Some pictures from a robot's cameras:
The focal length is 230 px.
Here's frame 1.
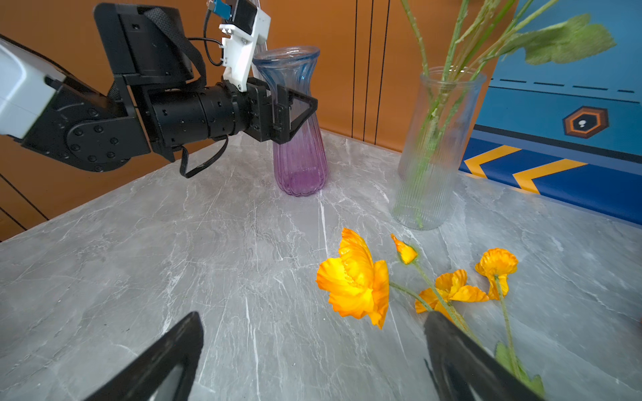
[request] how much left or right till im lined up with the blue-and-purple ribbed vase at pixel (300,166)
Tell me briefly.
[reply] About 1.8 centimetres left, I think.
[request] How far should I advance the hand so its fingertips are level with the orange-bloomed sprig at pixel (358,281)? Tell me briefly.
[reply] Roughly 4.7 centimetres ahead of the tips.
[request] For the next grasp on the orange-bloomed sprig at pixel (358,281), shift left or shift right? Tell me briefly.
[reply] Right, as far as I can tell.
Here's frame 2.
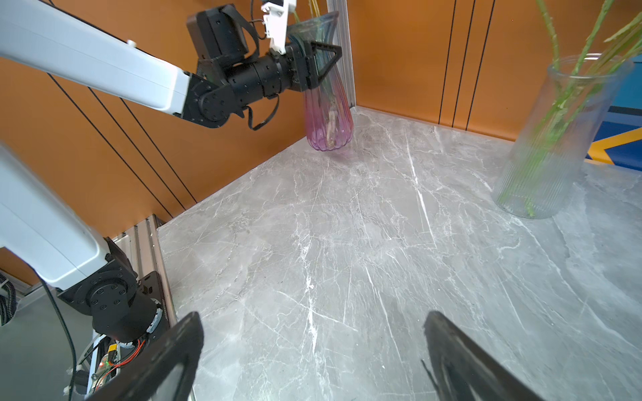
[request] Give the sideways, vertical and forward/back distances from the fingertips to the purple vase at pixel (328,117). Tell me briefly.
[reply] Looks like 3.6 centimetres right, 1.2 centimetres up and 40.5 centimetres forward.
